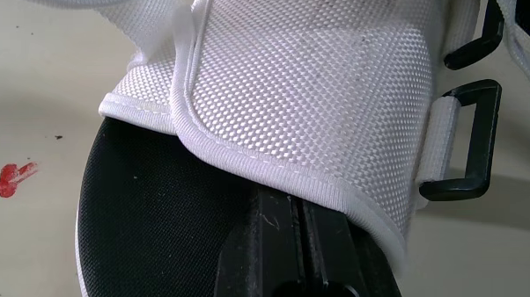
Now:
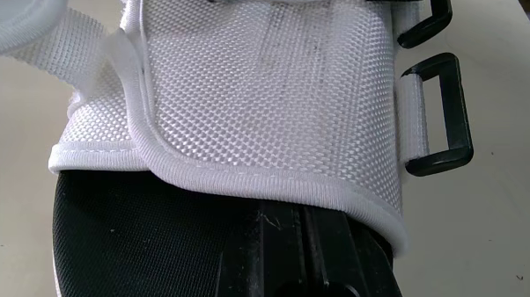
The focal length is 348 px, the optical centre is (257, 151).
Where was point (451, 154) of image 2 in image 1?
moved
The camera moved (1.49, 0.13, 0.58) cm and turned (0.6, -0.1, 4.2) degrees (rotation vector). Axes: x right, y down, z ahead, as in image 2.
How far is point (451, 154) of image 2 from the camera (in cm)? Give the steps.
In image 1: it moved, so can't triangulate
Depth ≈ 10.1 cm
